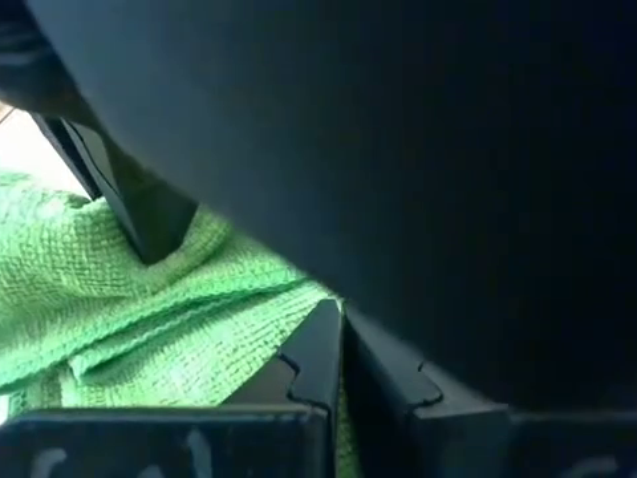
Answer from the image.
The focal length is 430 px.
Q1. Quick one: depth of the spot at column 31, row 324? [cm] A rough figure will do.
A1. 11 cm

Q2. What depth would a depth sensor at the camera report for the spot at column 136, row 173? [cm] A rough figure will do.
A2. 8 cm

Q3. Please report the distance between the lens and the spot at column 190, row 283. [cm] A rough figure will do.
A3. 11 cm

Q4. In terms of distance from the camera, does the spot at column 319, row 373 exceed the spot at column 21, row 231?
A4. no

